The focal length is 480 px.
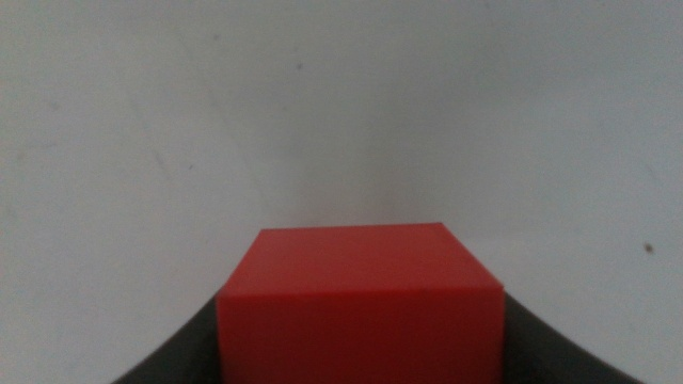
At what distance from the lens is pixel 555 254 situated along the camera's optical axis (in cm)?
18.0

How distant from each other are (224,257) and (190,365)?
9.2cm

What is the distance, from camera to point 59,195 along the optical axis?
164 millimetres

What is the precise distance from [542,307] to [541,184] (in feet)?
0.152

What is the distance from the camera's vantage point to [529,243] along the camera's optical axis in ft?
0.585

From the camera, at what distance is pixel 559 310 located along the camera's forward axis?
0.182 meters

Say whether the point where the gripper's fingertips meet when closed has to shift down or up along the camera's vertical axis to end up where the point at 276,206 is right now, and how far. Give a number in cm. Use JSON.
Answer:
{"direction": "up", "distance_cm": 2.4}

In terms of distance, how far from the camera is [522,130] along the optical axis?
0.573ft

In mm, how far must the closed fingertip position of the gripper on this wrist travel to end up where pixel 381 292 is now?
30

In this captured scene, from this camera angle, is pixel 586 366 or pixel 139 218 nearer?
pixel 586 366

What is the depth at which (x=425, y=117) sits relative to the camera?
0.171m

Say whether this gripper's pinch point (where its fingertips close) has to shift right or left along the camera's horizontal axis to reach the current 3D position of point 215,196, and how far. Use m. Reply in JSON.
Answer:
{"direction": "left", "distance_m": 0.050}

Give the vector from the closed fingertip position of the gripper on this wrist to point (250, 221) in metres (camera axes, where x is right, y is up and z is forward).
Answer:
(-0.038, 0.019, 0.051)

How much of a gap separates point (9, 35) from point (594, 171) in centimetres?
20.9

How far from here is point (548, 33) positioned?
17.2 cm

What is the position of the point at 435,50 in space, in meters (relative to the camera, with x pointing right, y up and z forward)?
(0.031, 0.050, 0.170)

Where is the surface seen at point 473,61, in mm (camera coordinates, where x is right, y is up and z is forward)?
(45, 47, 171)

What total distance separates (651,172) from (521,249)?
2.22 inches

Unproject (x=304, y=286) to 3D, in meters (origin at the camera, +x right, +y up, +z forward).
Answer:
(-0.008, -0.018, 0.094)

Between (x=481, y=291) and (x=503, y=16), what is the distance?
116mm

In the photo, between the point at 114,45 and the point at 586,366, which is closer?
the point at 586,366

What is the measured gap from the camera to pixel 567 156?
177mm

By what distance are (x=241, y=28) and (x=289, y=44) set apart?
1.7 cm

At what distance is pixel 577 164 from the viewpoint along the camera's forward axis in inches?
6.99

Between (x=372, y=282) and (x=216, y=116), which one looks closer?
(x=372, y=282)
